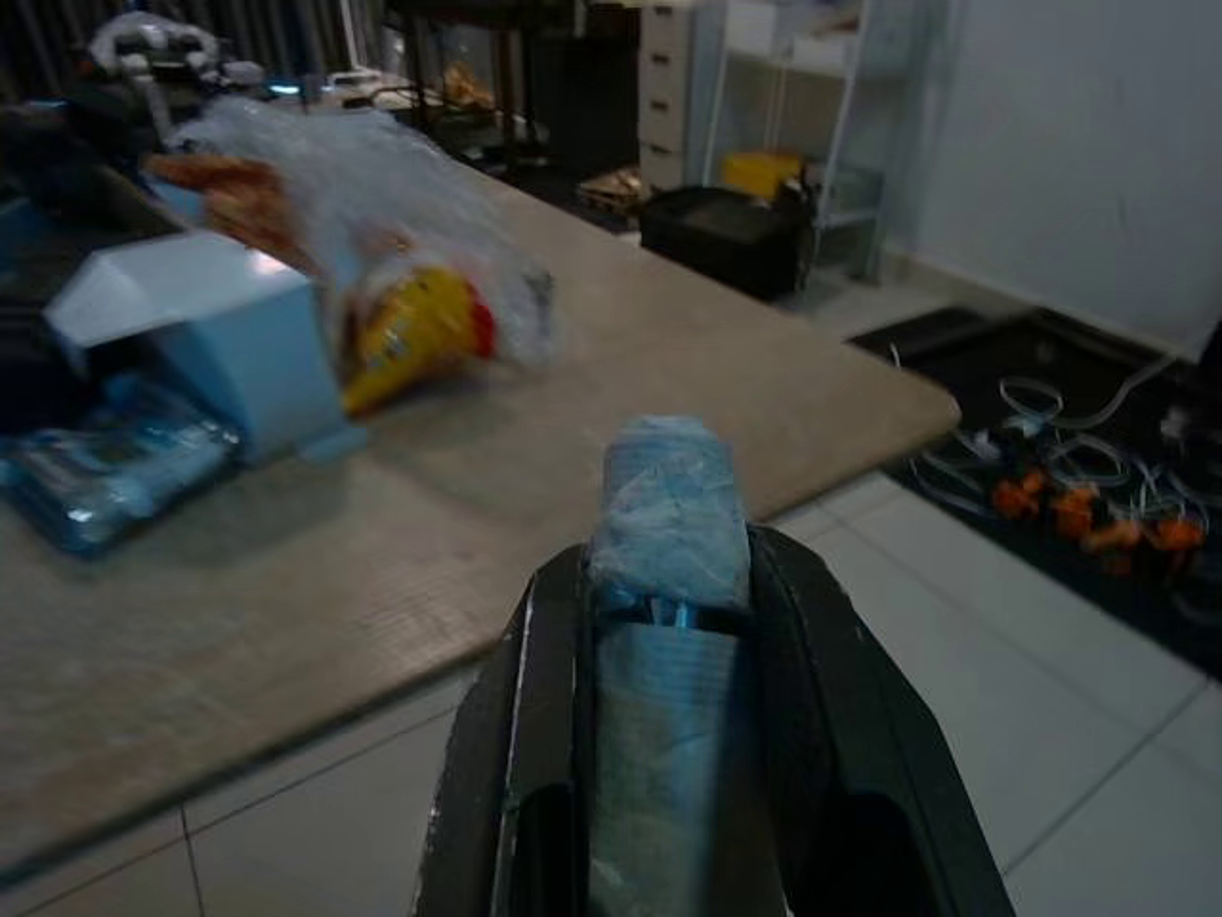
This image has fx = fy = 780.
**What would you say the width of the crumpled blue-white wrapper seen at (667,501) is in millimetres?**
19 millimetres

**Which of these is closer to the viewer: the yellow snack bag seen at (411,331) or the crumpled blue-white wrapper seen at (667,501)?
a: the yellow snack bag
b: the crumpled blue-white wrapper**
b

